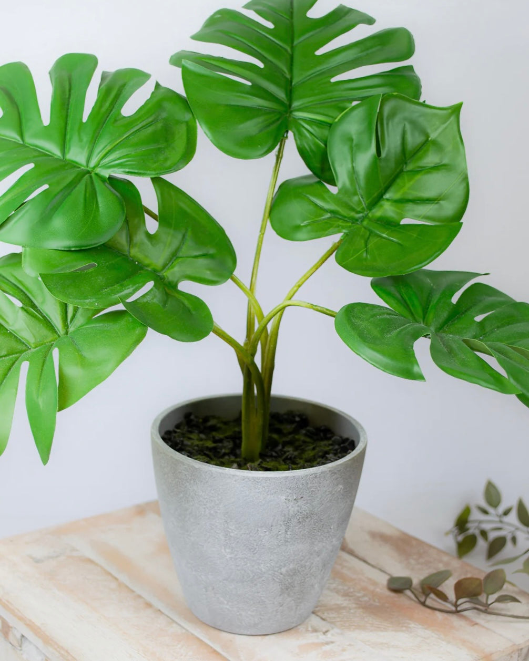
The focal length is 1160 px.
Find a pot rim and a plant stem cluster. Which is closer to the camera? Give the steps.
Pot rim: at (258, 474), depth ~ 76.7 cm
Plant stem cluster: at (263, 335), depth ~ 89.0 cm
Compare the depths: 76.7 < 89.0
Closer: pot rim
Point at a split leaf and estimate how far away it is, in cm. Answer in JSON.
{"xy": [146, 265], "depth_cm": 77.5}
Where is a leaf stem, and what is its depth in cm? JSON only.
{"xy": [262, 233], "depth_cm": 84.5}
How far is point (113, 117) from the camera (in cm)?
76.9
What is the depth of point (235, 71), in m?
0.811
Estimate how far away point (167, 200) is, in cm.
78.3
